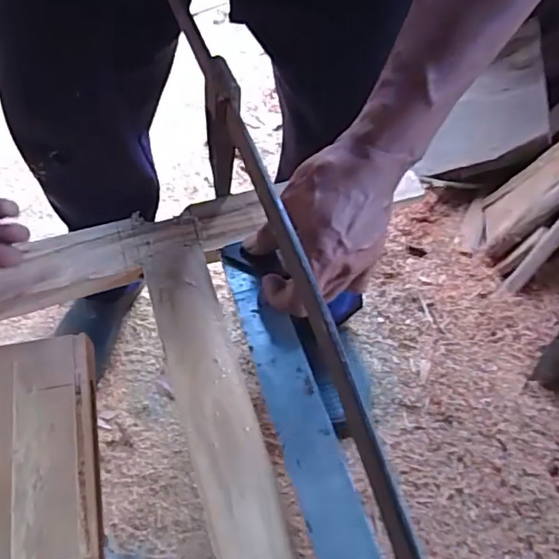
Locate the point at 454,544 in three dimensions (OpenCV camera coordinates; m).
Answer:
(0.218, 0.347, 0.757)

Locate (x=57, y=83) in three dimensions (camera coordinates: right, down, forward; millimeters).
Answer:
(-238, -206, 537)

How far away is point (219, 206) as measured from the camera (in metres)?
0.455

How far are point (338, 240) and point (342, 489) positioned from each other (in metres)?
0.159

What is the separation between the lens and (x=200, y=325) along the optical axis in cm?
39.8

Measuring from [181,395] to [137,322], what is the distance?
2.002 ft

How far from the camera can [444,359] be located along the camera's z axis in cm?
92.5

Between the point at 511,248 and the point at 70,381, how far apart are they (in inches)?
31.29

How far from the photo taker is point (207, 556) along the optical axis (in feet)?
2.638

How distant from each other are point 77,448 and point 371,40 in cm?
40.2

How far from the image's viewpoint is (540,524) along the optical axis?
733 mm

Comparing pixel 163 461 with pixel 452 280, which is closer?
pixel 163 461

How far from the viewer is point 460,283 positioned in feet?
3.261

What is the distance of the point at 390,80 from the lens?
0.359 m

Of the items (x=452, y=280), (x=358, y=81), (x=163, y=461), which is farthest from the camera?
(x=452, y=280)

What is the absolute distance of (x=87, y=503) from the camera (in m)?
0.360

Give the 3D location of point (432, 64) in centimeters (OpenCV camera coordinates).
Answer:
(8.7, -13.0, 34.3)

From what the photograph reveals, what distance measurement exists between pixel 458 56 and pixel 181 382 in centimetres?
27.2

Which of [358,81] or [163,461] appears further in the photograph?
[163,461]

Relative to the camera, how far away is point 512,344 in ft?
2.963

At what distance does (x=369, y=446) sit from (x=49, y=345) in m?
0.270

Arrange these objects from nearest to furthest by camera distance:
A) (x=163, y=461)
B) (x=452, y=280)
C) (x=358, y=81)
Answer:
1. (x=358, y=81)
2. (x=163, y=461)
3. (x=452, y=280)
